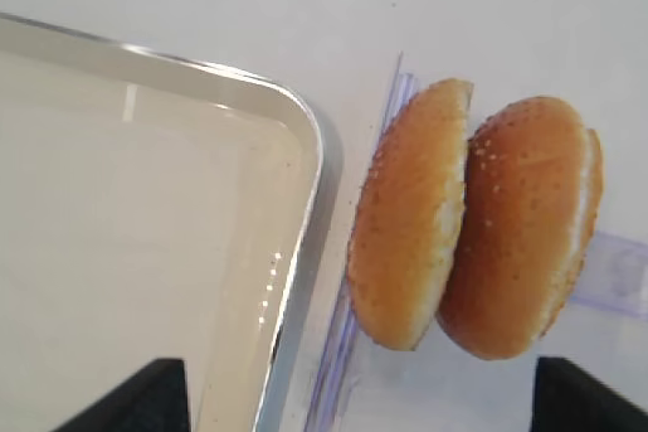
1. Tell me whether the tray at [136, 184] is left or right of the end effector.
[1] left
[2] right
1
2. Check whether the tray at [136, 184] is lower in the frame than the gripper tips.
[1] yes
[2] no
2
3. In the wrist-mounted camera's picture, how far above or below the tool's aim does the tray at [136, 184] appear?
Up: 0.5 cm.
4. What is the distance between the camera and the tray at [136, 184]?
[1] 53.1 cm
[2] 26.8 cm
2
